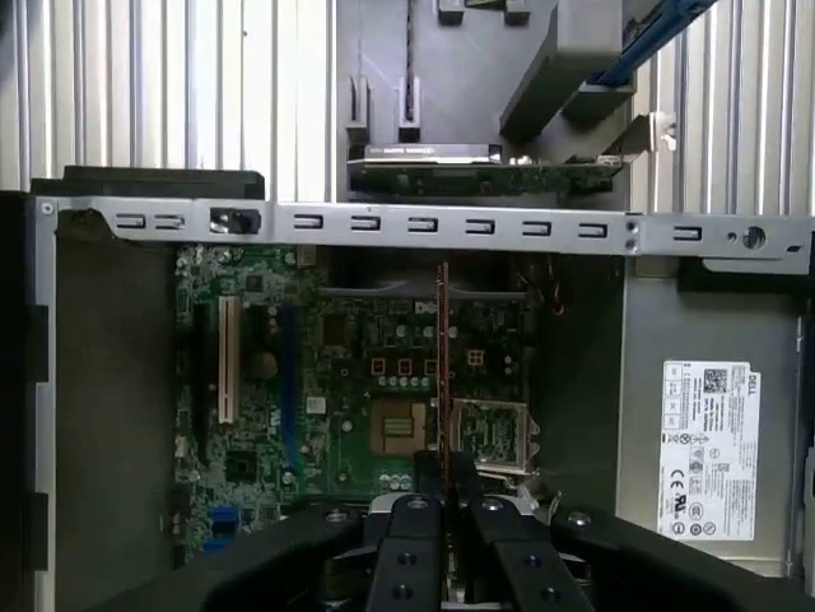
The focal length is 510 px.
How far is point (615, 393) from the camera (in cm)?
21.7
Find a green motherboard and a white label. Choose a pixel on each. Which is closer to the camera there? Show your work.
Green motherboard: pixel (331, 383), depth ≈ 35.4 cm
White label: pixel (708, 448), depth ≈ 21.4 cm
Comparison: 21.4 < 35.4
Answer: white label
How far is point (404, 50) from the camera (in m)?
0.351
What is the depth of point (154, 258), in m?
0.327
